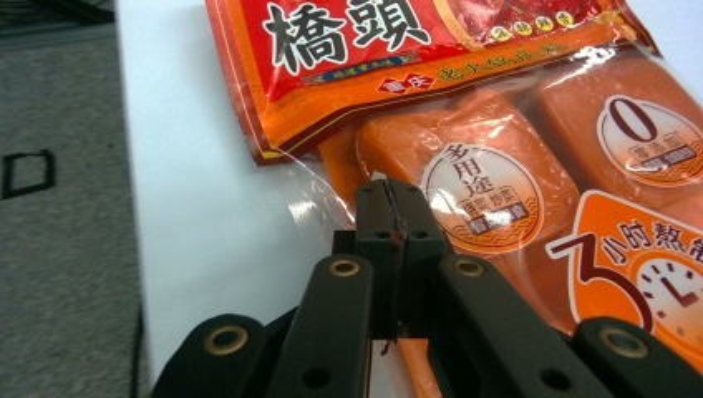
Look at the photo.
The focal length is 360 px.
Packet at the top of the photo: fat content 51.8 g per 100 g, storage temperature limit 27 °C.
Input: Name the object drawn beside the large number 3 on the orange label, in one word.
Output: Clock
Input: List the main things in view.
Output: Black gripper, two food packages, white table, grey carpet
Input: I'd like the distance from the camera to the red packet at (x=398, y=57). (Unit: centimeters) Tell me briefly.
Output: Roughly 13.7 centimetres.
Input: Between the surface at (x=211, y=246) and the red packet at (x=398, y=57), how far is it (centimeters)? Tell me briefly.
Output: Looks like 9.6 centimetres.
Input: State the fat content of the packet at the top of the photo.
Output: 51.8 g per 100 g
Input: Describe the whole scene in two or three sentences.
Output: A black robotic gripper reaches over a white tabletop toward two packaged food items with Chinese writing on them. One is a red and orange packet at the top, partly overlapping a clear package of orange-brown blocks. Grey carpet is visible on the left, beyond the table edge.
